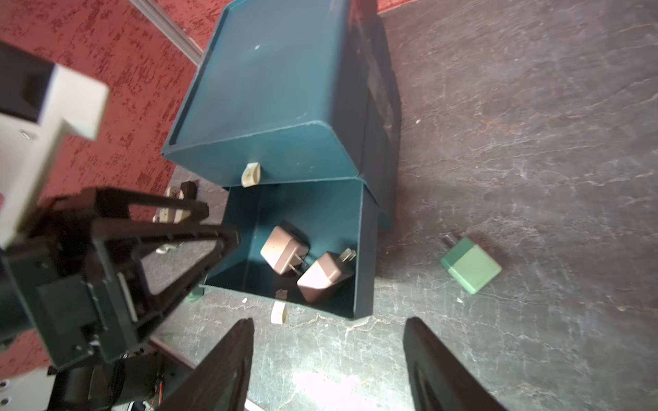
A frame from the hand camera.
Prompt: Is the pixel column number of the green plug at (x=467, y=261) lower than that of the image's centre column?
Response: no

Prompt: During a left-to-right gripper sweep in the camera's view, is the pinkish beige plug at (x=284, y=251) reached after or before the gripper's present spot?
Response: before

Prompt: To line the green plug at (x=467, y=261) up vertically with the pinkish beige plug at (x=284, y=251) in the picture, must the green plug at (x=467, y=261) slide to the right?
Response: no

